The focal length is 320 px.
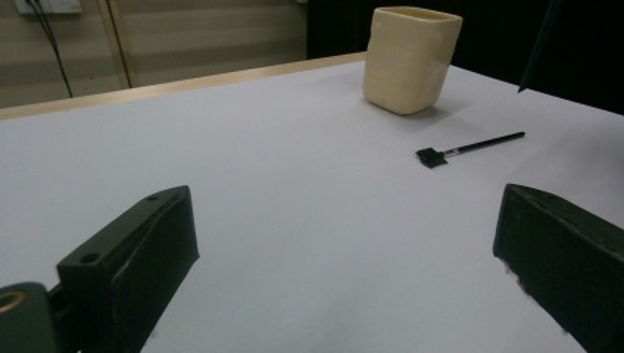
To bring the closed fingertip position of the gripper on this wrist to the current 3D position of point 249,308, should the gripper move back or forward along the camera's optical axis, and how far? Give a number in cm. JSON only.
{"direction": "forward", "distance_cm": 5.9}

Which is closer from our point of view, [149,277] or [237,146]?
[149,277]

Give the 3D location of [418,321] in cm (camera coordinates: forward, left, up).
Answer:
(17.3, -5.8, -7.9)

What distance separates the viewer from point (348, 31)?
1395mm

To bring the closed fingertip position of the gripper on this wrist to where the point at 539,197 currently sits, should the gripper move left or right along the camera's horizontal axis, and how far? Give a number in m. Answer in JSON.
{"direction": "right", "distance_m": 0.040}

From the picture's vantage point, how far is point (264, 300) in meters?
0.177

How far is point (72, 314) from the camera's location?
58mm

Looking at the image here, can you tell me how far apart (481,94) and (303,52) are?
1571 millimetres

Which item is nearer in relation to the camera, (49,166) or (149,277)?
(149,277)

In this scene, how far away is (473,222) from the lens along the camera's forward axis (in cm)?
24.2

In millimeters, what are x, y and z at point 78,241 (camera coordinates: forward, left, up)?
(199, 147, -41)

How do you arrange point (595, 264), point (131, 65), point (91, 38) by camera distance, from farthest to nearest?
point (131, 65) > point (91, 38) > point (595, 264)

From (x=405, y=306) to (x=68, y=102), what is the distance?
46.5 cm

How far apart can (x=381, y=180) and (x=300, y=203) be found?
79 millimetres

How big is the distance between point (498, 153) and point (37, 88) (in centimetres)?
148.6

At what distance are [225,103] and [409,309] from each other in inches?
12.13

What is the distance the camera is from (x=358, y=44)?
1435 mm

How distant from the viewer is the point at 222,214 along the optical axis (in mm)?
231

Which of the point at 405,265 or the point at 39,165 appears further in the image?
the point at 39,165

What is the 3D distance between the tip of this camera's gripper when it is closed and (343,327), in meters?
0.090

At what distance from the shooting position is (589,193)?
0.945 ft

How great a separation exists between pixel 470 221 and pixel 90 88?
4.907 ft

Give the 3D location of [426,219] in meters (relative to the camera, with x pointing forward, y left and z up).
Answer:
(0.242, -0.086, -0.032)

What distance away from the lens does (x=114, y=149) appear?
0.288 metres

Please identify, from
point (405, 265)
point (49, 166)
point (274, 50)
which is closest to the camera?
point (405, 265)

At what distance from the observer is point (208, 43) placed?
4.913ft

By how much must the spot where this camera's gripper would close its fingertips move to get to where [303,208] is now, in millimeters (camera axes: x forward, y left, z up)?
(129, 16, -16)
